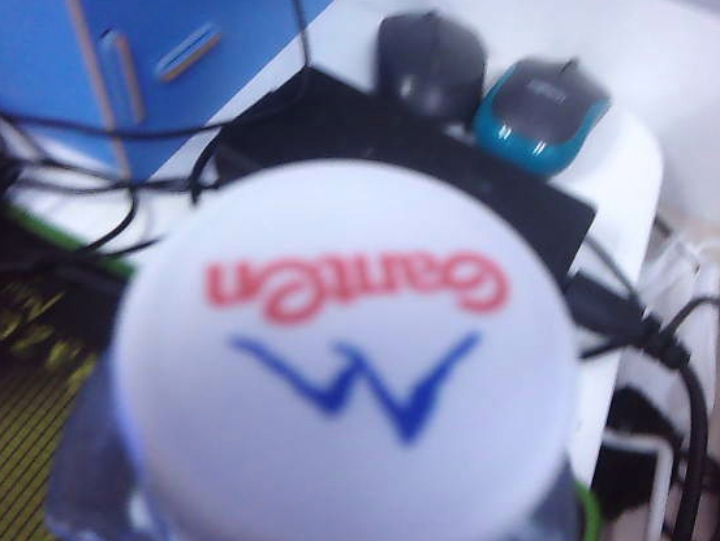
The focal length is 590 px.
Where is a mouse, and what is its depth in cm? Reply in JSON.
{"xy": [542, 107], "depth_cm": 29.8}
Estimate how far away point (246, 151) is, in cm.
25.5
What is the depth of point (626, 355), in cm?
26.9
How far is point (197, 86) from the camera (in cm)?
28.0
